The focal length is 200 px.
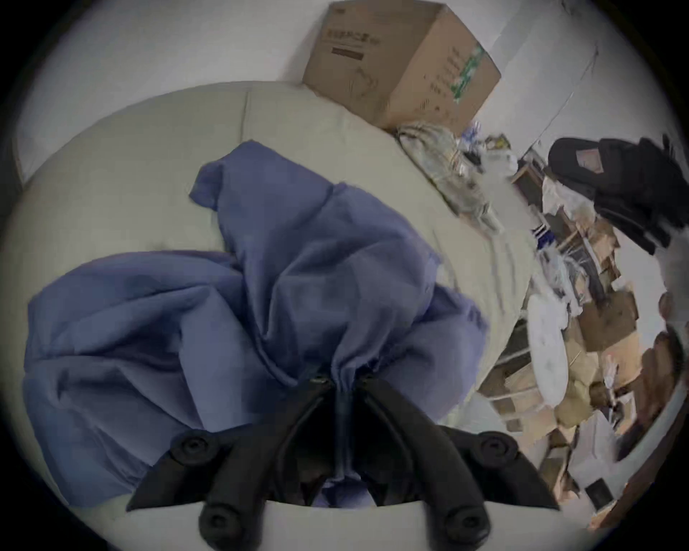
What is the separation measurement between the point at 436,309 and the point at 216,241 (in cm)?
19.6

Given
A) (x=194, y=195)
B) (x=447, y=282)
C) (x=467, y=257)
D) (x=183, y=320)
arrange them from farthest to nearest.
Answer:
1. (x=467, y=257)
2. (x=447, y=282)
3. (x=194, y=195)
4. (x=183, y=320)

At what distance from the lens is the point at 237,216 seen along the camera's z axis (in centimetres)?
16.9

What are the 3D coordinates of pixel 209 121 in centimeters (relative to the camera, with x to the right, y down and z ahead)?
(-26.3, -30.0, 26.1)

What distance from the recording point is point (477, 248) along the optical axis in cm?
31.2

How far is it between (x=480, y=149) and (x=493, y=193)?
15.2 centimetres

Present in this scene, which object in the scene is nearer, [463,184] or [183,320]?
[183,320]

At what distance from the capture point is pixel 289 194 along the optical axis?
0.647ft

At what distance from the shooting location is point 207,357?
0.110 metres

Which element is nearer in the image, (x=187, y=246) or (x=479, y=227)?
(x=187, y=246)

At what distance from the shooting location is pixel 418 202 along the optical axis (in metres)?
0.311

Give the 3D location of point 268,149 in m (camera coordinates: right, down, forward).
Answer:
(-0.103, -0.171, 0.228)

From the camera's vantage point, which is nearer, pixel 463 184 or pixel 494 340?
pixel 494 340

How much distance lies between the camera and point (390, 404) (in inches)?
2.66

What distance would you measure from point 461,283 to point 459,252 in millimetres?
62

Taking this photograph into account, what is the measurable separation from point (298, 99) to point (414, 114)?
0.372 metres

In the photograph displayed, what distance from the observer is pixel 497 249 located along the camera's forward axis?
354 mm

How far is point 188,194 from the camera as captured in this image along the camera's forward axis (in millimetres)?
169

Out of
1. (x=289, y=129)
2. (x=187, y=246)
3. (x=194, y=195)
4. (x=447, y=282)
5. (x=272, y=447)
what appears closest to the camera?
(x=272, y=447)

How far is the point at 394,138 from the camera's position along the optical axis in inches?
19.15

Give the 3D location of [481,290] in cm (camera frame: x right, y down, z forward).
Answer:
(19.9, 2.0, 25.4)

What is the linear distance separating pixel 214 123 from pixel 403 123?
0.504 metres

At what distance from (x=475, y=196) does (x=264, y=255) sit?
458 mm
